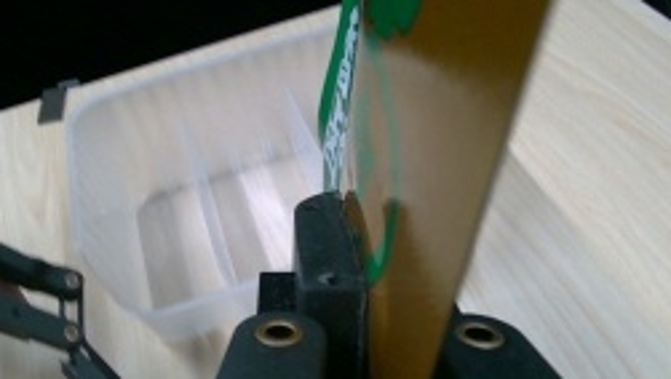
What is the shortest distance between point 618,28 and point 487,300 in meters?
0.30

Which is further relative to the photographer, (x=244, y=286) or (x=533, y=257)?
(x=533, y=257)

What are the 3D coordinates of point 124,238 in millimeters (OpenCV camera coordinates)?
(-139, 33, 372)

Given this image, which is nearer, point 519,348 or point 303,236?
point 519,348

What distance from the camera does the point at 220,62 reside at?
371 millimetres

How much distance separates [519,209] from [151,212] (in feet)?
0.84

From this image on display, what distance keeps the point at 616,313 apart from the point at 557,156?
0.12 metres

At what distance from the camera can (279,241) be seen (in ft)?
1.28

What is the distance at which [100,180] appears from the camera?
1.177 feet

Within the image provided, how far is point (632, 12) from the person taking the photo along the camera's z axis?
0.53 meters

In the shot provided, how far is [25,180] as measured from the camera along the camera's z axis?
0.44m

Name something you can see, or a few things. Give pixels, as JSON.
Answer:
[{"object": "bag", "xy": [442, 76]}]

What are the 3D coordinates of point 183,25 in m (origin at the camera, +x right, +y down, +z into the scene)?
(-0.280, -0.300, 1.042)

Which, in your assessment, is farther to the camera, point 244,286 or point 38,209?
point 38,209

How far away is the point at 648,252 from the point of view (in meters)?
0.37

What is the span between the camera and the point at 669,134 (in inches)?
17.02

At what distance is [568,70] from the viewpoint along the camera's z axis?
484 millimetres

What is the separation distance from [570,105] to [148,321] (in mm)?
345
